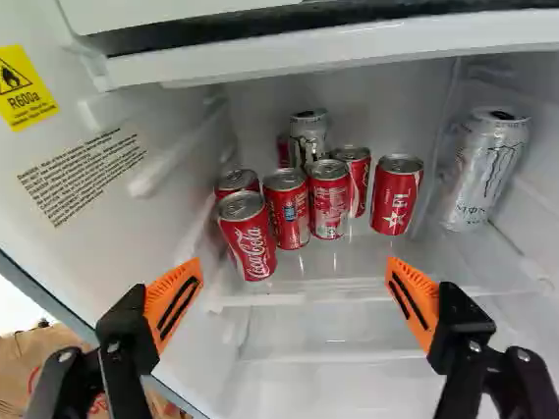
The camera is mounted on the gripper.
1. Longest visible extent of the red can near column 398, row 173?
11.1 centimeters
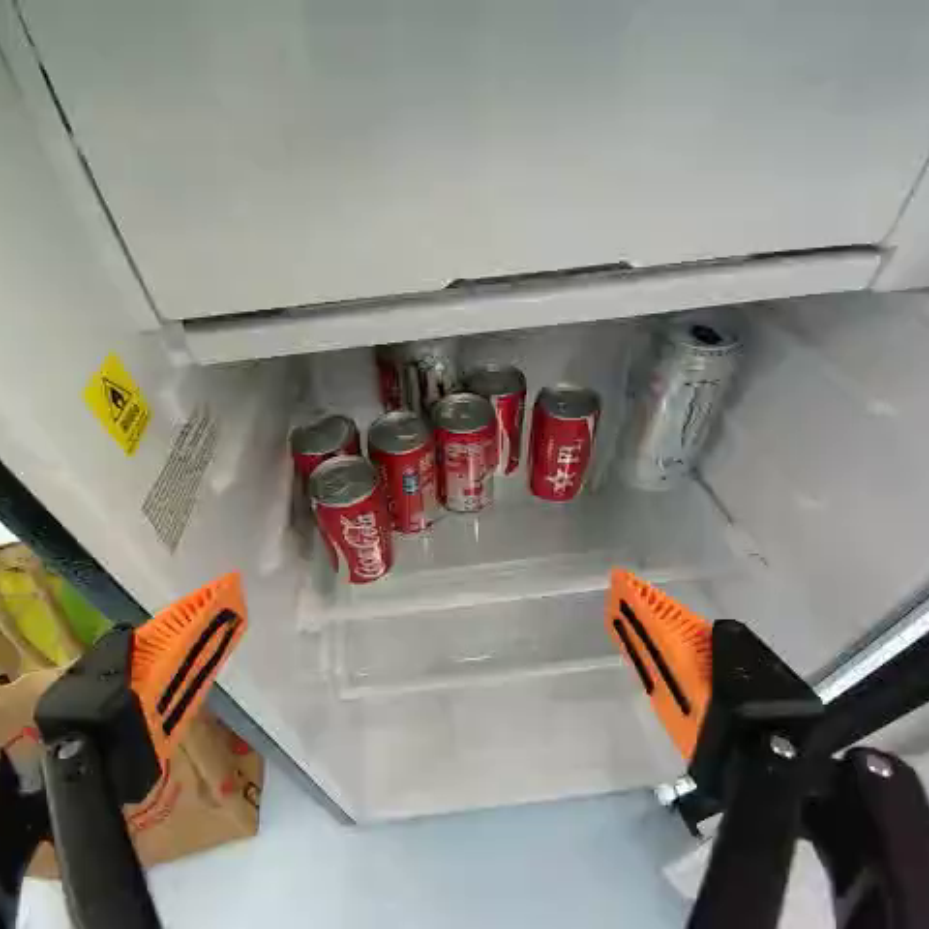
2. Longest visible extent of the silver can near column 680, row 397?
15.4 centimeters
